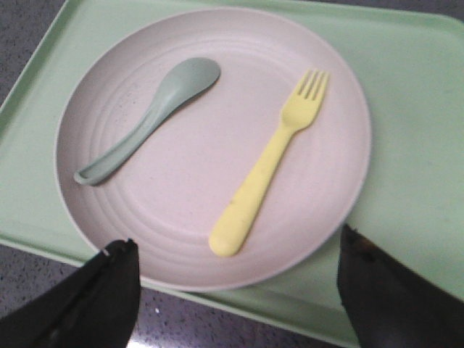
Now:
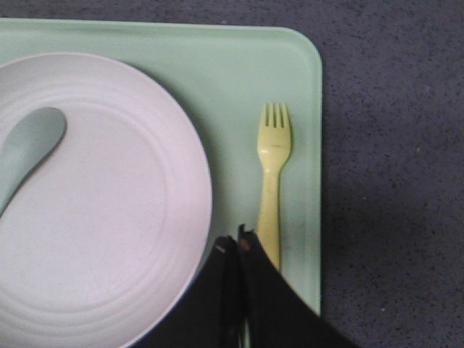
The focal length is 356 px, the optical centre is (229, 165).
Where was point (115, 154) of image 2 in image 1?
[260, 105]
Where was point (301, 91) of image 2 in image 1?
[457, 75]
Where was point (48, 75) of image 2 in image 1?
[213, 29]
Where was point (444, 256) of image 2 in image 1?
out of view
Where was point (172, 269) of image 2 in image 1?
[306, 219]
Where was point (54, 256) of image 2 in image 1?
[187, 185]
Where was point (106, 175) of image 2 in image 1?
[249, 121]
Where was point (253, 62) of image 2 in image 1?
[407, 45]
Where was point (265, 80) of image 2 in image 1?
[419, 61]
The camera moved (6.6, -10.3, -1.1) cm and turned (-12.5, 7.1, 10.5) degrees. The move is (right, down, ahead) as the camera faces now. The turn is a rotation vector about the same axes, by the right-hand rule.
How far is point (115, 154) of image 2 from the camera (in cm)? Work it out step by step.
Same point in image 1: (260, 105)
Lens distortion: small
With the camera's turn undone = (260, 105) rotated by (12.5, -7.1, -10.5) degrees = (197, 20)
Shift in y = 20 - 154 = -134 px
Pixels from centre = 20 - 165 = -145 px
Depth = (focal length * move down - pixels from centre * move ahead) / shift = (356 * (-10.3) - (-145) * (-1.1)) / (-134) = (-3666.8 - 159.5) / (-134) = -3826.3 / (-134) = 28.6 cm
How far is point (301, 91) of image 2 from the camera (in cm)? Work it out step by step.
Same point in image 1: (457, 75)
Lens distortion: small
With the camera's turn undone = (457, 75) rotated by (12.5, -7.1, -10.5) degrees = (390, -43)
Shift in y = -43 - 91 = -134 px
Pixels from centre = -43 - 165 = -208 px
Depth = (focal length * move down - pixels from centre * move ahead) / shift = (356 * (-10.3) - (-208) * (-1.1)) / (-134) = (-3666.8 - 228.8) / (-134) = -3895.6 / (-134) = 29.1 cm
